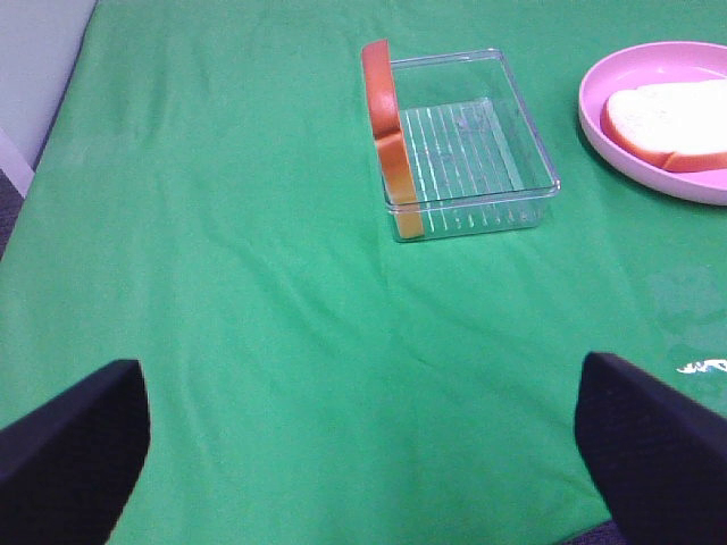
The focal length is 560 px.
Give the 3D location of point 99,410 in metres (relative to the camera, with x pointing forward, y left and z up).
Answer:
(0.099, 0.046, -0.029)

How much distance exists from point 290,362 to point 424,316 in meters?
0.10

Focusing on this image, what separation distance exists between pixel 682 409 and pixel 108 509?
3.99 inches

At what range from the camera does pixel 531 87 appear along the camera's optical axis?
577 mm

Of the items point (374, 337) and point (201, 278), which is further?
point (201, 278)

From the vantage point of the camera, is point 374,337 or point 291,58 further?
point 291,58

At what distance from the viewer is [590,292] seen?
418mm

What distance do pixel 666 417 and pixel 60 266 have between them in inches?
18.93

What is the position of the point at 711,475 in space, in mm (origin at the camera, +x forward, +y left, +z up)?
(79, -49, -32)

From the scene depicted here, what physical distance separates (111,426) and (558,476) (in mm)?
305

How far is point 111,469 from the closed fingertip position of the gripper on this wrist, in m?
0.05

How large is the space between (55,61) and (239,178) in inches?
11.41

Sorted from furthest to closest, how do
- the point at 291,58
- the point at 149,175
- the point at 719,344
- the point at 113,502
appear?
the point at 291,58
the point at 149,175
the point at 719,344
the point at 113,502

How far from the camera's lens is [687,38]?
613 millimetres

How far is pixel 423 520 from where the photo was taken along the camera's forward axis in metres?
0.33

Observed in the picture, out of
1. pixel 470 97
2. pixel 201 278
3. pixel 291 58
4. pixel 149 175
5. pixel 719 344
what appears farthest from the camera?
pixel 291 58

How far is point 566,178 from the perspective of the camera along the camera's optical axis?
19.42 inches

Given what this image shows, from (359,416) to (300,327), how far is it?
8.2cm

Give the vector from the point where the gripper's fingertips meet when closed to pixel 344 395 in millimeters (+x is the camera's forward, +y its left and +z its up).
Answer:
(259, 11, -68)

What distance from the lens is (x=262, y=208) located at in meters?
0.49

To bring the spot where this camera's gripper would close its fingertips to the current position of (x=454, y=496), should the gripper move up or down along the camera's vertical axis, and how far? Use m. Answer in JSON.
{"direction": "down", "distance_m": 0.116}

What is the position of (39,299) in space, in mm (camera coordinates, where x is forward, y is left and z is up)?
(448, 255, -41)

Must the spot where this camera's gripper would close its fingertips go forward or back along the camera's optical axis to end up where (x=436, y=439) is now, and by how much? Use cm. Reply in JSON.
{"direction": "forward", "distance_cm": 23.6}

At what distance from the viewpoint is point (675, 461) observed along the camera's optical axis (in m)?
0.09

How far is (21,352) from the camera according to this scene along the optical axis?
418 millimetres

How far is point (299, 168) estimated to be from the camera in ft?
1.72

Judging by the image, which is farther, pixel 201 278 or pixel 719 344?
pixel 201 278
